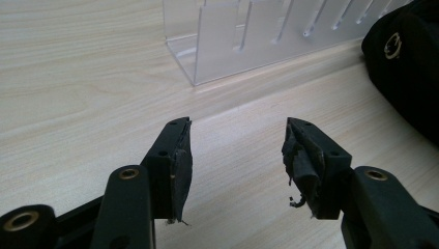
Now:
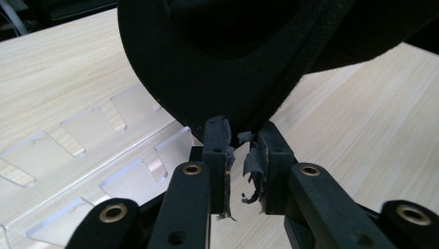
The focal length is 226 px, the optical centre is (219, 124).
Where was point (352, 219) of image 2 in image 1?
on the gripper
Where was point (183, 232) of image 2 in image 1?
on the gripper
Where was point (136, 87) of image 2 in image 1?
out of view
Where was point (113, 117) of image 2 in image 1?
out of view
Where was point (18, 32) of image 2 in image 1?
out of view
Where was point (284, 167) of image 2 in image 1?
on the gripper
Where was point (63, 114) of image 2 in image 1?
out of view
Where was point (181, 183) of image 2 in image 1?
on the gripper
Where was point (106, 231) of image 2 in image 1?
on the gripper
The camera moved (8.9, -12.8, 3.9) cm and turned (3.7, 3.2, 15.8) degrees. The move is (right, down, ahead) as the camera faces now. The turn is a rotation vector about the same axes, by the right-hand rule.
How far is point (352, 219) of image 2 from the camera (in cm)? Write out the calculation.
Match in image 1: it moves with the camera, so can't triangulate
Estimated depth ≈ 5.3 cm
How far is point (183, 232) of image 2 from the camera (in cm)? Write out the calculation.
Match in image 1: it moves with the camera, so can't triangulate
Estimated depth ≈ 5.0 cm
